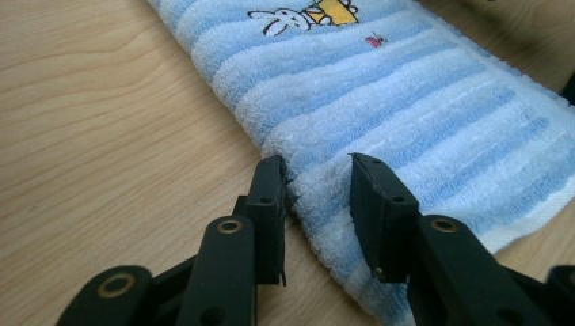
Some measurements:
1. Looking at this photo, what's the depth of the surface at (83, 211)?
10.4 centimeters.
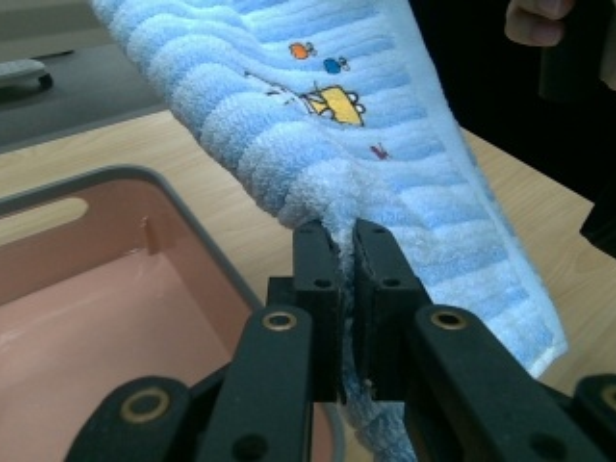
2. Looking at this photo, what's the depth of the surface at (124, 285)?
33.9 centimeters.
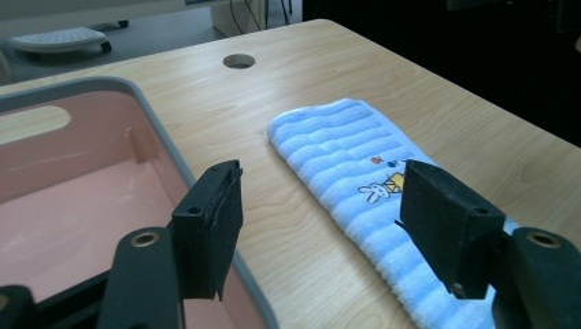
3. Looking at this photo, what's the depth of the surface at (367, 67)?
47.0 centimeters.
